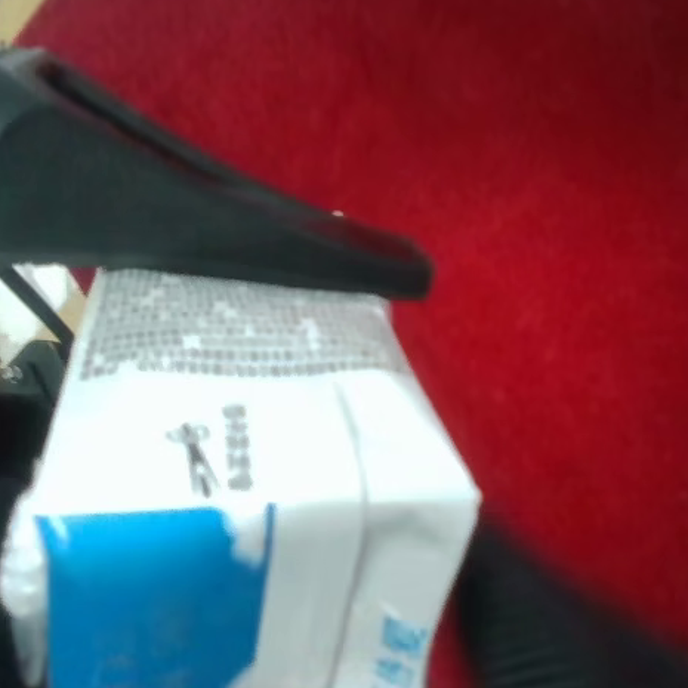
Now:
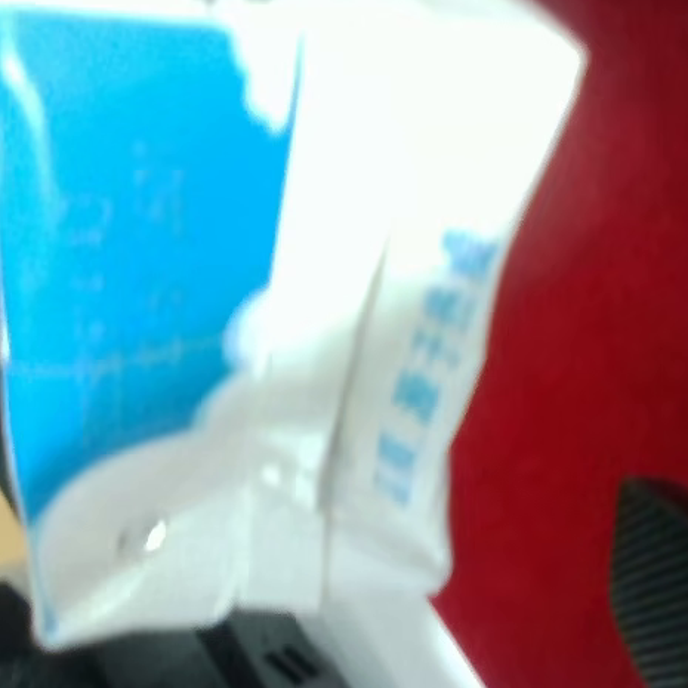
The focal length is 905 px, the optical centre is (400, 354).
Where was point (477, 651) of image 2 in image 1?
out of view
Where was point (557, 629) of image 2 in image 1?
out of view
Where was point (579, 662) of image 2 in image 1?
out of view
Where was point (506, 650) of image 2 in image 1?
out of view
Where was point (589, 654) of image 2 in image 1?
out of view
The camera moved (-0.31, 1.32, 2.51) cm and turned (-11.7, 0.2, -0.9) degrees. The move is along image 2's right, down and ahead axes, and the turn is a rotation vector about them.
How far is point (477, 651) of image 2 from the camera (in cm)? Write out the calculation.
Same point in image 1: out of view, so can't triangulate
Estimated depth ≈ 38.9 cm
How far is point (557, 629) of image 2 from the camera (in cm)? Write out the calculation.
Same point in image 1: out of view, so can't triangulate
Estimated depth ≈ 36.7 cm
